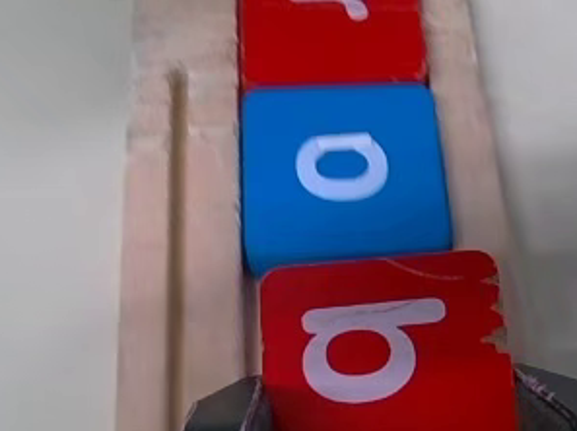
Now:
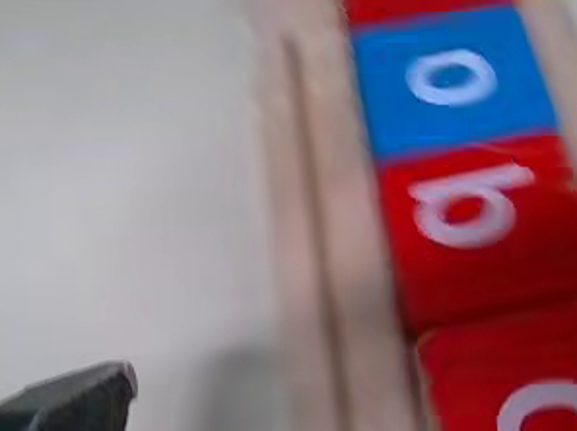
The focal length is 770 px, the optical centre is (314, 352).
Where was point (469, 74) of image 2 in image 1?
[361, 164]
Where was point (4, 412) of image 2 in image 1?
on the gripper
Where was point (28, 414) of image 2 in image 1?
on the gripper
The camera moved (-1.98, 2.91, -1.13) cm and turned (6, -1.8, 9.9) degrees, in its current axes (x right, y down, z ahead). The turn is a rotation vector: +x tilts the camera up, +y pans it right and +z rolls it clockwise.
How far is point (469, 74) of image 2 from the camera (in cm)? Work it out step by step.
Match in image 1: (361, 164)
Lens distortion: small
Corrected for the turn = (361, 164) rotated by (-6, 1.8, -9.9) degrees = (358, 240)
Shift in y = 240 - 74 = 166 px
Pixels from centre = 240 - 352 = -112 px
Depth = (focal length * move down - pixels from centre * move ahead) / shift = (770 * 2.91 - (-112) * (-1.13)) / 166 = (2240.7 - 126.56) / 166 = 2114.14 / 166 = 12.7 cm
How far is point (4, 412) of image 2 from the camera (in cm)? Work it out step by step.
Match in image 1: it moves with the camera, so can't triangulate
Estimated depth ~ 7.6 cm
